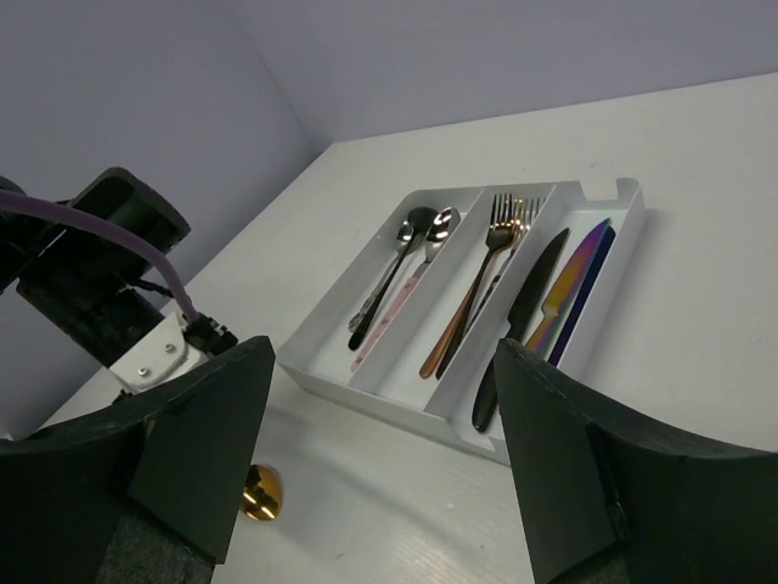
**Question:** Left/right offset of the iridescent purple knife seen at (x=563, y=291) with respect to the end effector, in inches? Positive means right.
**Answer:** +5.4

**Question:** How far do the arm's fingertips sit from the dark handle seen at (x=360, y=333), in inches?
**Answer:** 12.5

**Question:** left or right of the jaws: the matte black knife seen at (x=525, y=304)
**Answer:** right

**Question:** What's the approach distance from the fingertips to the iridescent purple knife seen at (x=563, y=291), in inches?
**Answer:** 6.5

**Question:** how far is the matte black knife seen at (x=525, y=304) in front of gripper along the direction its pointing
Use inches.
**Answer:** 6.4

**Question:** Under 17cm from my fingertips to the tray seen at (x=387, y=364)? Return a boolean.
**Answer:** False

